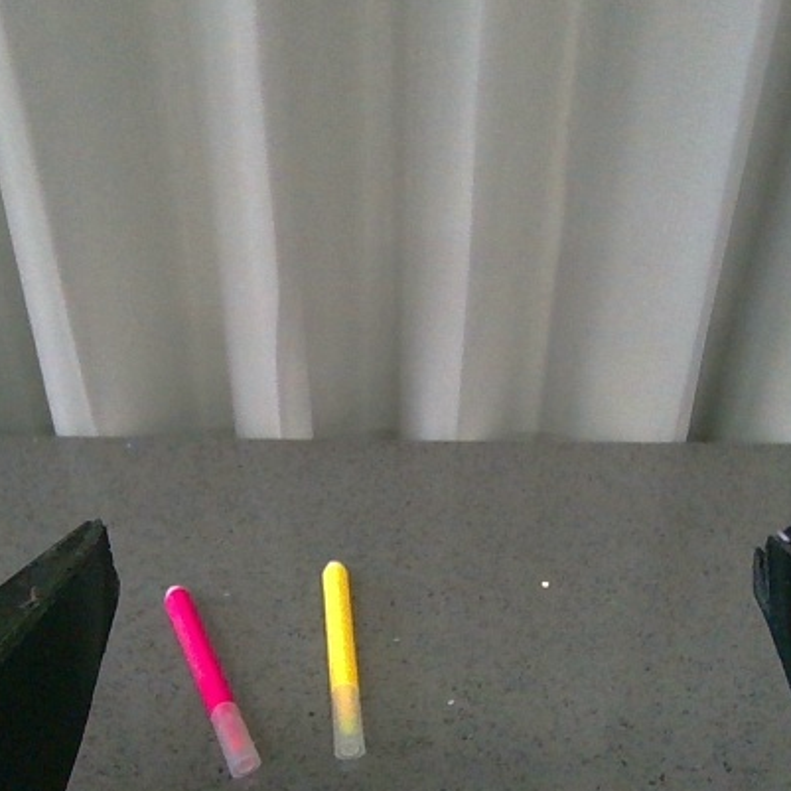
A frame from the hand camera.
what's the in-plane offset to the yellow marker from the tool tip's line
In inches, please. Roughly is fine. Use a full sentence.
Relative to where the gripper currently aims, the yellow marker lies 1 in to the left and 11 in down.
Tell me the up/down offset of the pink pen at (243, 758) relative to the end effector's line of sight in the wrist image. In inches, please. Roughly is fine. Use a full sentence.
The gripper's vertical error to the pink pen, expressed in its own frame, is 11 in down.
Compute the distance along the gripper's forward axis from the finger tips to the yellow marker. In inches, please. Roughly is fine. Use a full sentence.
The remaining forward travel before the fingers are even with the yellow marker is 8 in.
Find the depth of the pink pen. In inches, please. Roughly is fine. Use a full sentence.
Along the camera's viewing axis, the pink pen is 15 in out.
